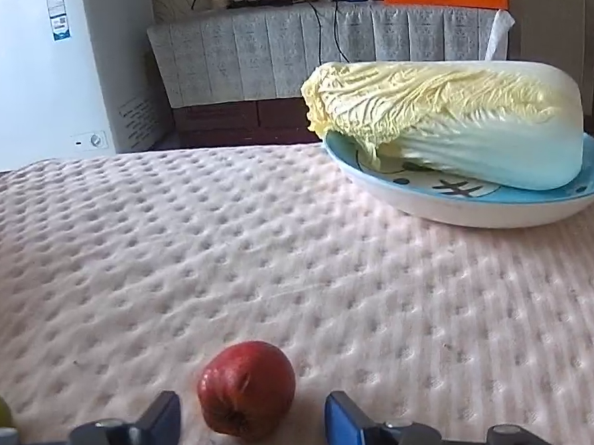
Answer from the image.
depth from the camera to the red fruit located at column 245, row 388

0.156 m

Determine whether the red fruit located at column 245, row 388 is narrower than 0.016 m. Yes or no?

no

